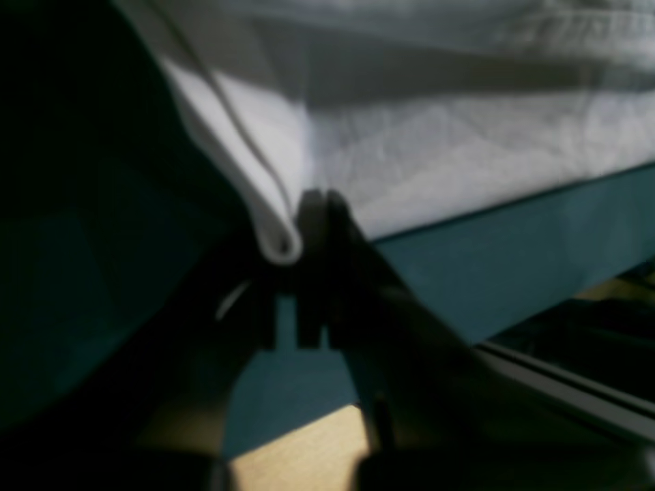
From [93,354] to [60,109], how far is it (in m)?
0.063

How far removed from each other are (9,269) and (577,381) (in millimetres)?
355

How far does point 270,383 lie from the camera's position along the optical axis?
4.92 inches

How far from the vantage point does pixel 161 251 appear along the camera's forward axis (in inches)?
4.01

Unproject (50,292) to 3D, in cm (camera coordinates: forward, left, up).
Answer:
(8.8, 7.0, -1.2)

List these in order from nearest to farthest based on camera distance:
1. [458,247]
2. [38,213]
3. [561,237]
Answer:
[38,213]
[458,247]
[561,237]

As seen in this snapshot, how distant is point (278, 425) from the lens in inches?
5.10

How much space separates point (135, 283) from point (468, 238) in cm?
13.5

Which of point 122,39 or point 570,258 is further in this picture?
point 570,258

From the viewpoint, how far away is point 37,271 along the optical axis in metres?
0.086

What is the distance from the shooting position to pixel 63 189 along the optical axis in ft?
0.285

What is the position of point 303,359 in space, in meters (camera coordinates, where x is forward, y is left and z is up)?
(0.131, 0.009, -0.041)

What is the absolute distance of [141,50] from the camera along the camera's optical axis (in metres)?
0.091

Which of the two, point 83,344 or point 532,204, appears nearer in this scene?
point 83,344

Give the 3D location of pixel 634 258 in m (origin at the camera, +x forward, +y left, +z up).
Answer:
(0.259, -0.204, -0.009)

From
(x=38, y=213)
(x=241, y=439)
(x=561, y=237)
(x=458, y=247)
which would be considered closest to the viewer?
(x=38, y=213)

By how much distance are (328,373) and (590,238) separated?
0.597 feet

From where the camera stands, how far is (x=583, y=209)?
8.42 inches

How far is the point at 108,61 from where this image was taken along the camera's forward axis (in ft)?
0.291

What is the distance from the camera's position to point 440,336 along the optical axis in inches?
2.54

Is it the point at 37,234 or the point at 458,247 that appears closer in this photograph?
the point at 37,234
